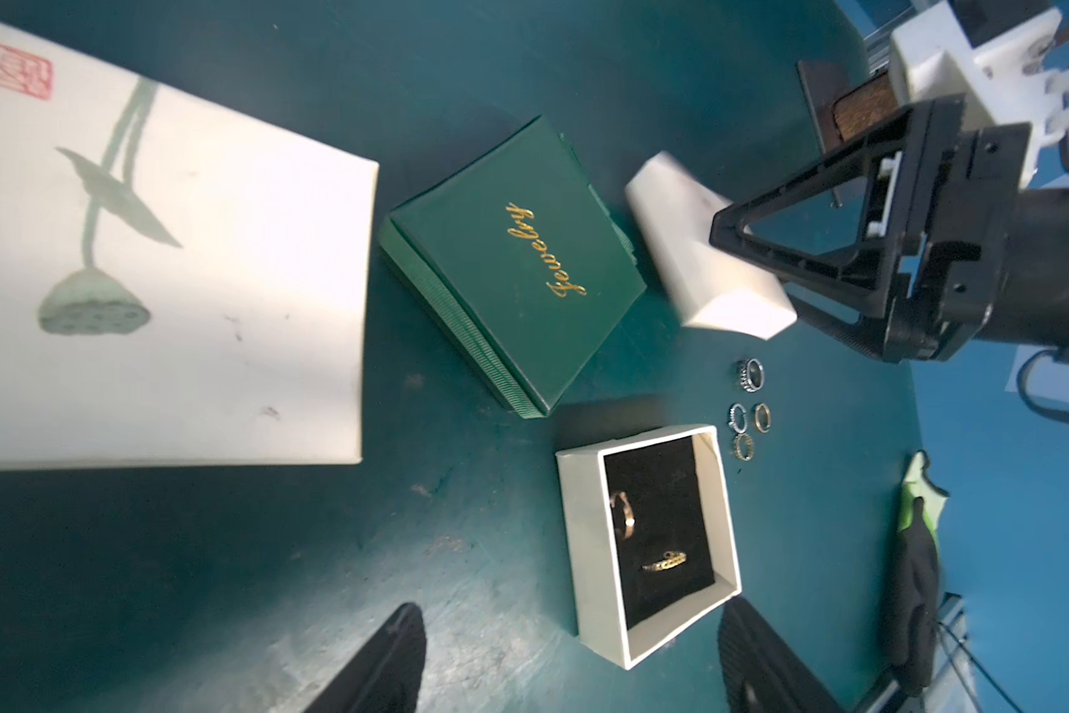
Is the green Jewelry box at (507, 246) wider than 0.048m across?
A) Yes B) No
A

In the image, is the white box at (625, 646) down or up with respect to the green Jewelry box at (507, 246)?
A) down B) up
A

